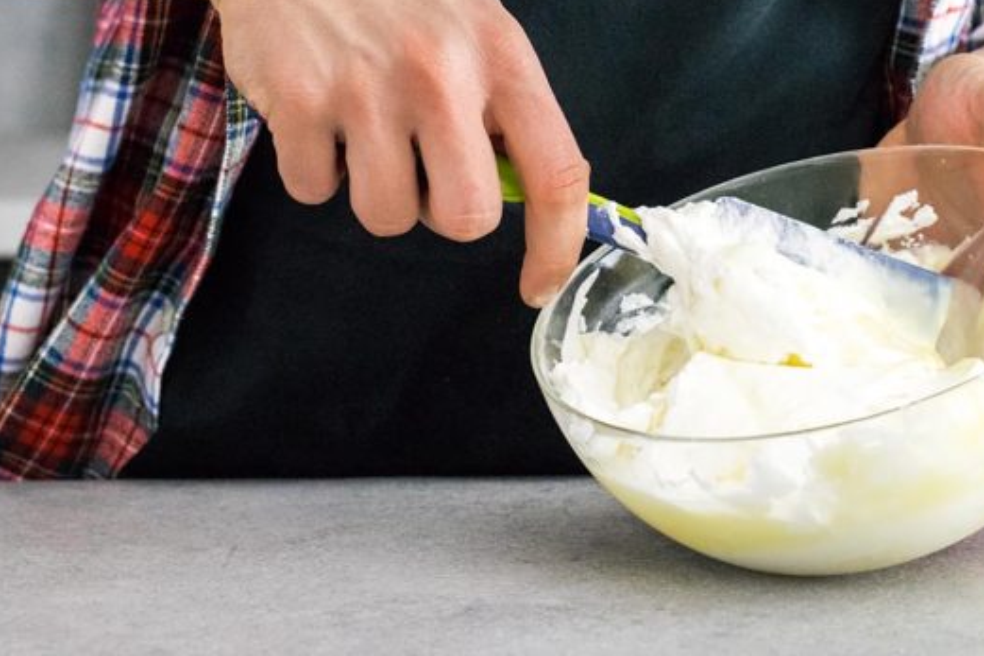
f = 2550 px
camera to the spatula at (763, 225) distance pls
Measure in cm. 103.7
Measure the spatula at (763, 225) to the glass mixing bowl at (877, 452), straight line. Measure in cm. 16.0
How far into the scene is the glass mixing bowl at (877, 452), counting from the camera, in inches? 35.5
